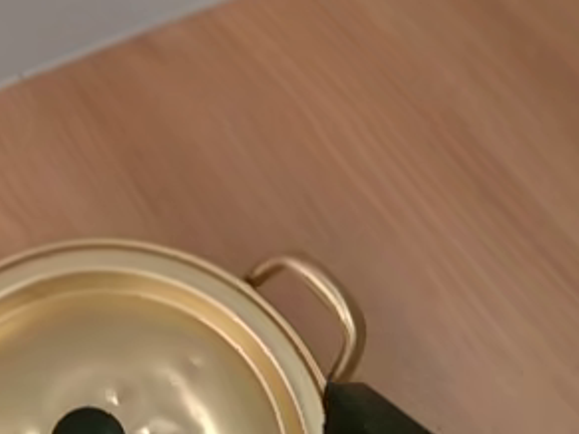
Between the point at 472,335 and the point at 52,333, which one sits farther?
the point at 472,335

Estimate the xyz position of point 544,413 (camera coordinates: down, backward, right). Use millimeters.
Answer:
(90, -370, 115)

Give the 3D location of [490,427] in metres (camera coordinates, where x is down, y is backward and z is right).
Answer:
(0.095, -0.363, 0.089)

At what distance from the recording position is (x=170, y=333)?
0.942 feet

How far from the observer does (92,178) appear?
39.4cm

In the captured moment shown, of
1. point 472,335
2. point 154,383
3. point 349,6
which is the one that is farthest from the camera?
point 349,6

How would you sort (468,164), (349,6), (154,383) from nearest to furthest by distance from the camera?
(154,383) < (468,164) < (349,6)

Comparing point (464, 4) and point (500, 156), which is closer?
point (500, 156)

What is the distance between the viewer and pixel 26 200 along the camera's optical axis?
382 millimetres

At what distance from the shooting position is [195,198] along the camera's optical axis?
39.8 cm

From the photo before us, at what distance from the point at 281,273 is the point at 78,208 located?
10.8 cm

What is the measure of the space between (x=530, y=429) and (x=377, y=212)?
0.13 meters

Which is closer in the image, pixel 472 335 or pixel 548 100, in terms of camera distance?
pixel 472 335

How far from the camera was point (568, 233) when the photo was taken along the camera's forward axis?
0.42 m

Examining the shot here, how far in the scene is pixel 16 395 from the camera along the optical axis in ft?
0.87

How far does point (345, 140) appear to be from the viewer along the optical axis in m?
0.43

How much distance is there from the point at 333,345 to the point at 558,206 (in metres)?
0.15

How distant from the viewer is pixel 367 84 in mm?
451

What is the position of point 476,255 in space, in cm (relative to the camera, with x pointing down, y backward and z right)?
(2.0, -40.6, 9.3)

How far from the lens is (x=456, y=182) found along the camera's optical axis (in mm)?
427

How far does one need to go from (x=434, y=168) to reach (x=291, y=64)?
10.0 centimetres

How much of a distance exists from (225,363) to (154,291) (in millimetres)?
39

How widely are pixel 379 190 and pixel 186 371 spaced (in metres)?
0.18
